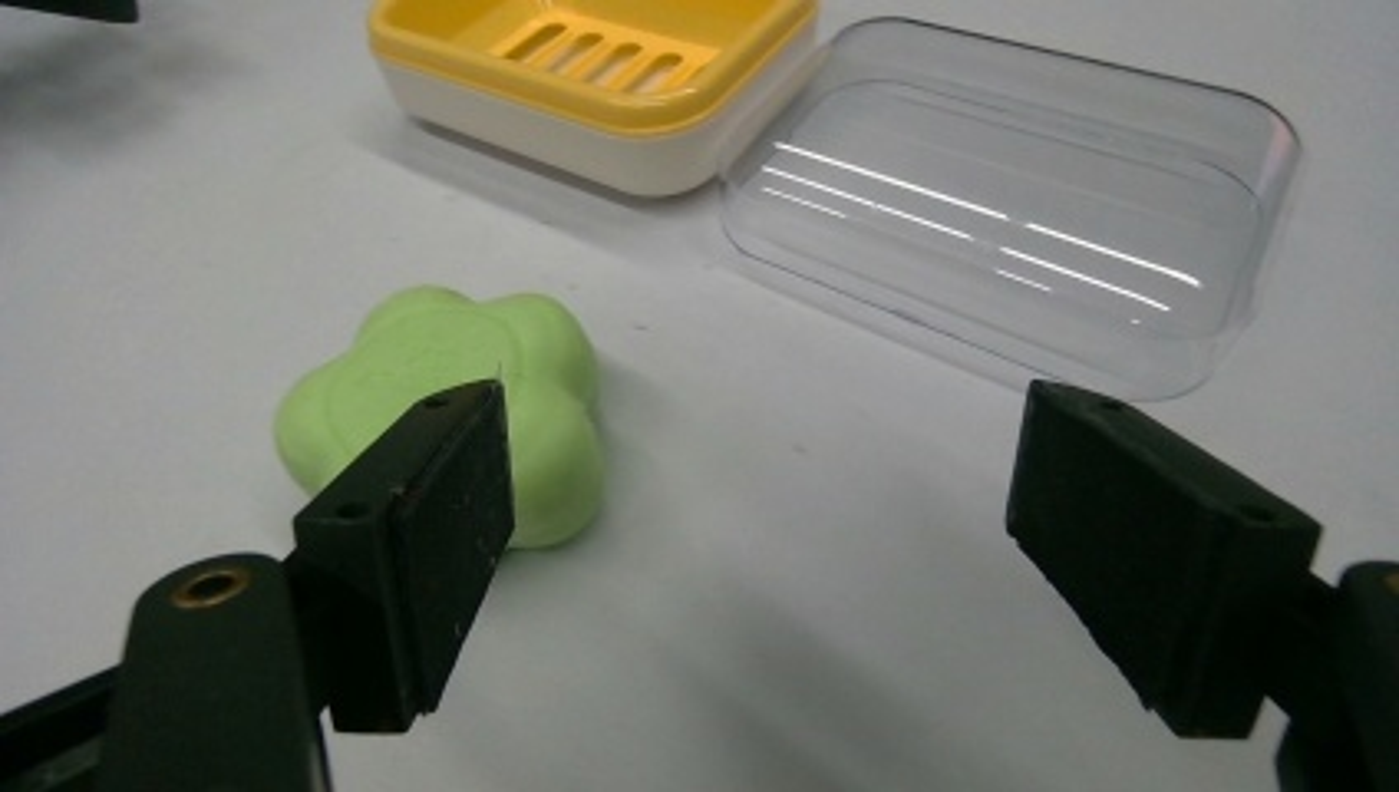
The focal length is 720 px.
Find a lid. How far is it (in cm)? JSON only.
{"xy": [1008, 196], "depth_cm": 20.1}
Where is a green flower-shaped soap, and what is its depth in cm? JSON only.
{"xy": [440, 338], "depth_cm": 14.2}
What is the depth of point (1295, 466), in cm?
14.8
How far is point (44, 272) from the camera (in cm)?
22.2
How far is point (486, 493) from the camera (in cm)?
8.6
